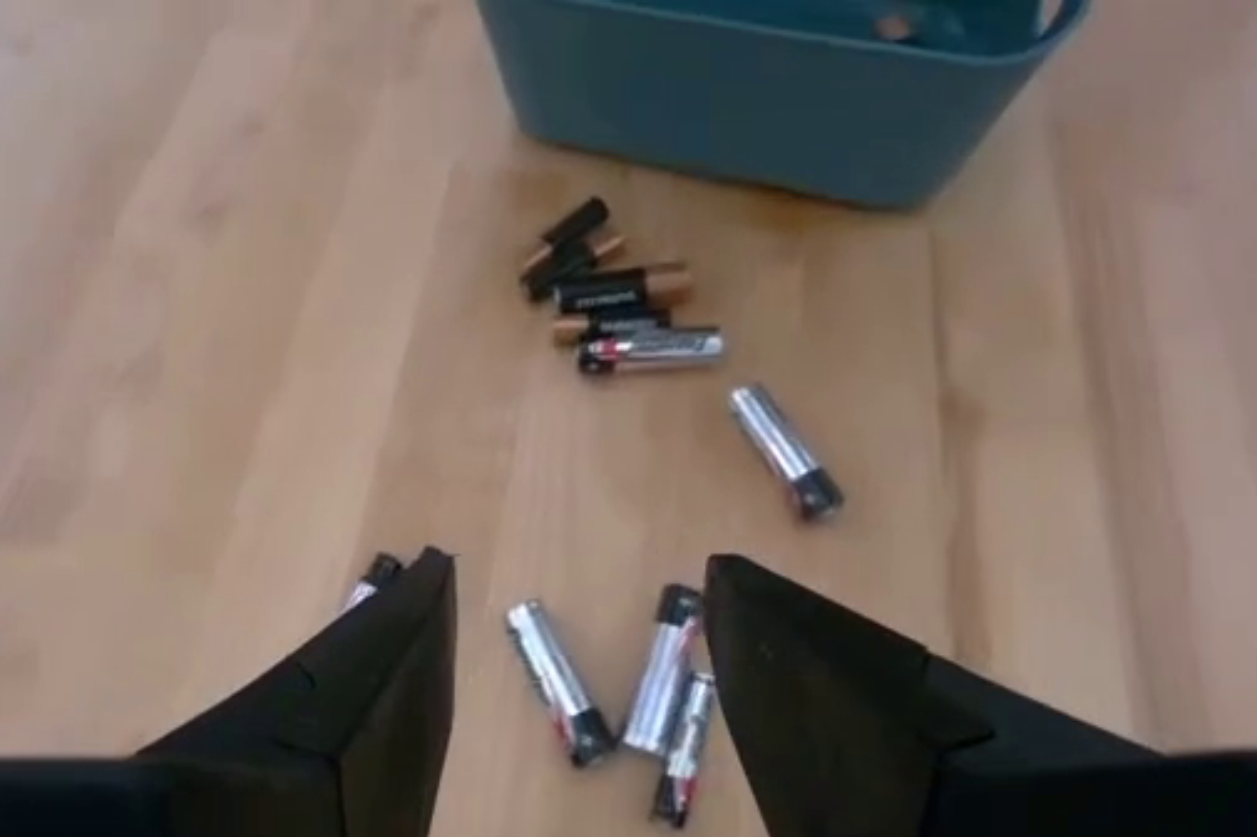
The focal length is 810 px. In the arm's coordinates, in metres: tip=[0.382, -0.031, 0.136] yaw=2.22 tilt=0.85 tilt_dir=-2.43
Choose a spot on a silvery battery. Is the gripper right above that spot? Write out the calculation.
Silvery battery: pixel (679, 773)
Going straight down, the gripper lands at: (594, 746)
Offset right in the image ≈ 0.023 m
Offset up in the image ≈ -0.008 m
Image right, in the arm's axes = (cos(yaw), sin(yaw)) = (cos(2.22), sin(2.22)) = (-0.605, 0.797)
Image up, in the arm's axes = (-sin(yaw), cos(yaw)) = (-0.797, -0.605)
Move = offset right × image right + offset up × image up = 0.023 × (-0.605, 0.797) + (-0.008) × (-0.797, -0.605) = (-0.008, 0.023) m
New position = tip + move = (0.382, -0.031) + (-0.008, 0.023) = (0.374, -0.008) m
Distance to move = √((-0.008)² + 0.023²) = 0.024 m
Lined up (within 0.02 m)? 0.024 ≥ 0.02, so no
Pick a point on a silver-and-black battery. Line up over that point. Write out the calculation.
Silver-and-black battery: pixel (557, 686)
Going straight down, the gripper lands at: (594, 746)
Offset right in the image ≈ -0.010 m
Offset up in the image ≈ 0.016 m
Image right, in the arm's axes = (cos(yaw), sin(yaw)) = (cos(2.22), sin(2.22)) = (-0.605, 0.797)
Image up, in the arm's axes = (-sin(yaw), cos(yaw)) = (-0.797, -0.605)
Move = offset right × image right + offset up × image up = -0.010 × (-0.605, 0.797) + 0.016 × (-0.797, -0.605) = (-0.007, -0.018) m
New position = tip + move = (0.382, -0.031) + (-0.007, -0.018) = (0.375, -0.049) m
Distance to move = √((-0.007)² + (-0.018)²) = 0.019 m
Already lined up (within 0.02 m)? 0.019 < 0.02, so yes
